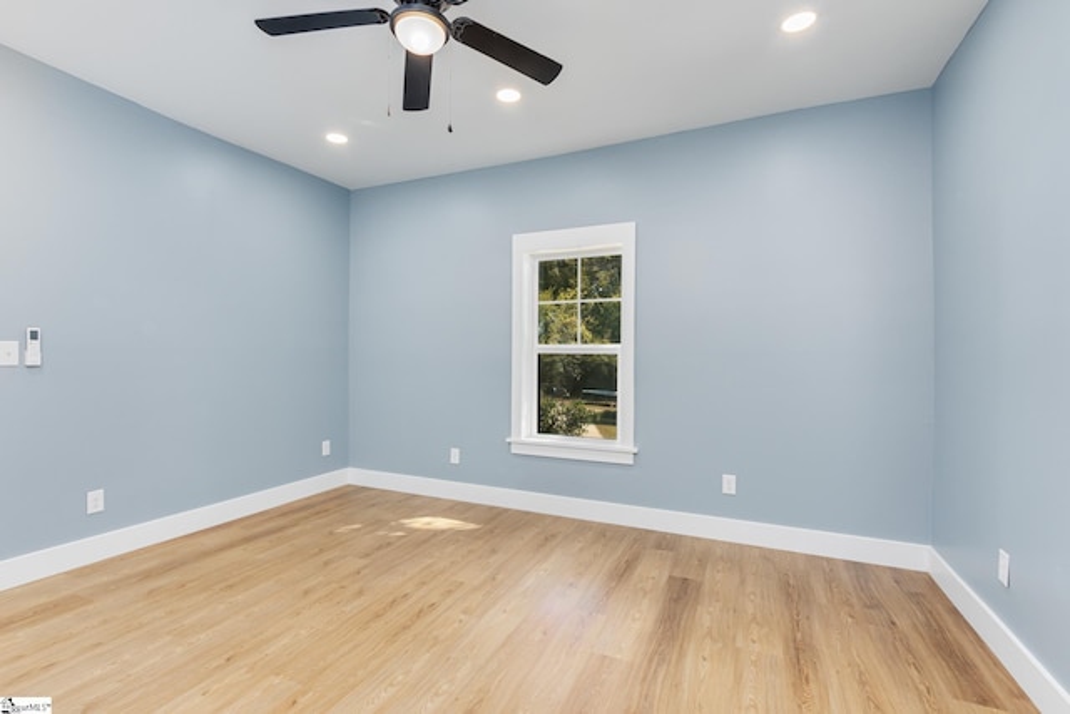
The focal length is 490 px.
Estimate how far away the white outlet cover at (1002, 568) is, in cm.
193.5
